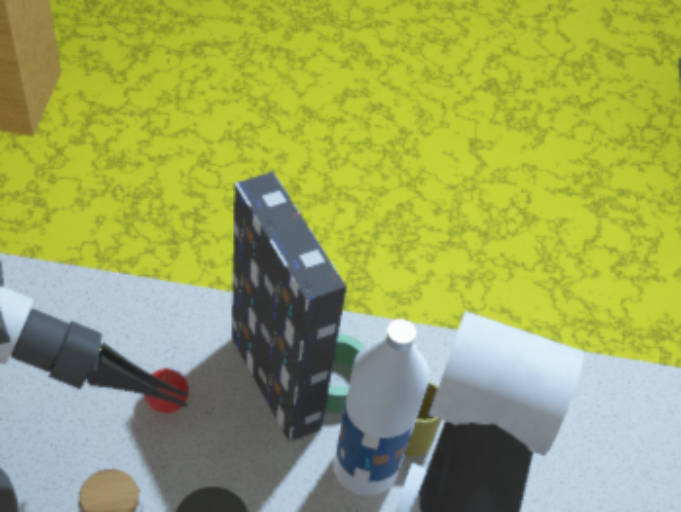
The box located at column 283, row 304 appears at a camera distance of 1.1 metres.
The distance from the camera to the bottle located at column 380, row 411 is 1.1 metres.
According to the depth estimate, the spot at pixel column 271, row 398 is 1.3 metres from the camera.
